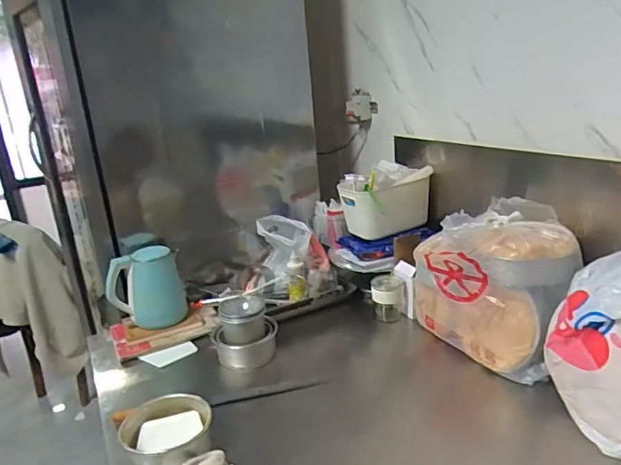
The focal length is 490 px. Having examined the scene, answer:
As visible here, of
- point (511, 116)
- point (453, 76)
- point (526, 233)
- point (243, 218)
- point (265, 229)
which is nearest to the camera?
point (526, 233)

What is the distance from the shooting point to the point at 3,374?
2344mm

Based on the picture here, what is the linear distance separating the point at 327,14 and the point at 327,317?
100.5 cm

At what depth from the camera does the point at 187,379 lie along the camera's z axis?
131.7cm

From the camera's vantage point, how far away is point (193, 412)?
99.5 cm

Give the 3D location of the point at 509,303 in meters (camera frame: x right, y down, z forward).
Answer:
(0.413, 0.146, 1.016)

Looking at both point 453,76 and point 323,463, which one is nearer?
point 323,463

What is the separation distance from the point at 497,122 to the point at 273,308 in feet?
2.447

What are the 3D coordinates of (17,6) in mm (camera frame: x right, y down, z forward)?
(-850, -657, 1446)

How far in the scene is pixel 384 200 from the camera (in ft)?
4.352

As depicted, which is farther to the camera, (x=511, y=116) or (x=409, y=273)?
(x=409, y=273)

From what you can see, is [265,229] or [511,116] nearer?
[511,116]

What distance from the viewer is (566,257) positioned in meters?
0.967

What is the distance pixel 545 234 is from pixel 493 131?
0.316m

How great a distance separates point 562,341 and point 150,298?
993mm

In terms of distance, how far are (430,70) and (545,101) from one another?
14.66 inches

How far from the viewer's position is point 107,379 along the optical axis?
120.6cm

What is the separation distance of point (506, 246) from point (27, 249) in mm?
1755

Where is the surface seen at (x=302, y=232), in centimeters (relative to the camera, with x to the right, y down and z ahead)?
(-2.3, 0.1, 150.5)

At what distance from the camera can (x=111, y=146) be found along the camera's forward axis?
154.4cm

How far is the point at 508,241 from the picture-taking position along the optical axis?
3.300ft

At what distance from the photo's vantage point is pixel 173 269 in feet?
4.418

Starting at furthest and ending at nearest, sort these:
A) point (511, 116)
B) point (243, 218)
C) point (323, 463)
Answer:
point (243, 218)
point (511, 116)
point (323, 463)
